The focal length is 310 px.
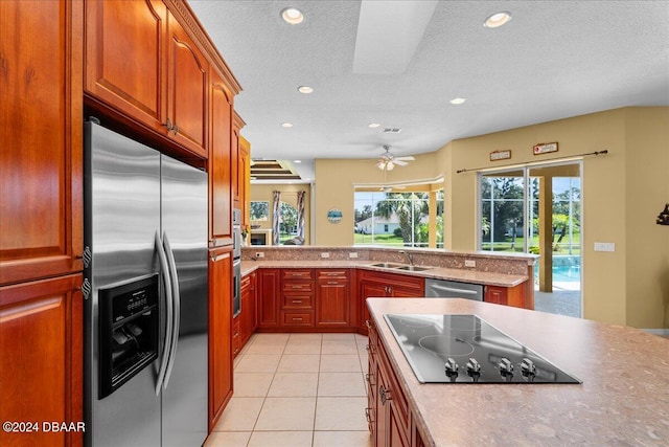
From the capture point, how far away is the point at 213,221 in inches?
78.5

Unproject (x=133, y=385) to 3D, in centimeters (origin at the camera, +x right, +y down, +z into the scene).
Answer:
(-78, 63, 120)

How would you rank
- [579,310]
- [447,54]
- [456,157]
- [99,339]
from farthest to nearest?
[456,157]
[579,310]
[447,54]
[99,339]

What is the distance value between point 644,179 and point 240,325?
5308 mm

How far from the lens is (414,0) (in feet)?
6.58

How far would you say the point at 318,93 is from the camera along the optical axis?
137 inches

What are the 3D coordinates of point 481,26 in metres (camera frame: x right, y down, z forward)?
(1.09, -1.46, 2.29)

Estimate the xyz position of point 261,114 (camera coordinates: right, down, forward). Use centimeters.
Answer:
(-98, -147, 418)

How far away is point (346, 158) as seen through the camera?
275 inches

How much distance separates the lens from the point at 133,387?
1.20 metres

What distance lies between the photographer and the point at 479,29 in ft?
7.66

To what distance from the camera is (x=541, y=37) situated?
2.44m

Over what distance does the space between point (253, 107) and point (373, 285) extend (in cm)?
273

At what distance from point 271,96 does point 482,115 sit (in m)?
2.86

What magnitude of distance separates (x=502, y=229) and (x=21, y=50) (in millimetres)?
5777

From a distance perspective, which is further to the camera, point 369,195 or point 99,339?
point 369,195

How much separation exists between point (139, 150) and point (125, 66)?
0.99 ft

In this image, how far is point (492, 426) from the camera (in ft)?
2.48

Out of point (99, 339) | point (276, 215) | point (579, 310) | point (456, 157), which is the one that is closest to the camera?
point (99, 339)

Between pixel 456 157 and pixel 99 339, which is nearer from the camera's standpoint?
pixel 99 339

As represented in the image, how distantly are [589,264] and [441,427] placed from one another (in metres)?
4.73

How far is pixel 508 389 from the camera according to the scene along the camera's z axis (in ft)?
3.00

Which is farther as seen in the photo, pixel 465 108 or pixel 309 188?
pixel 309 188
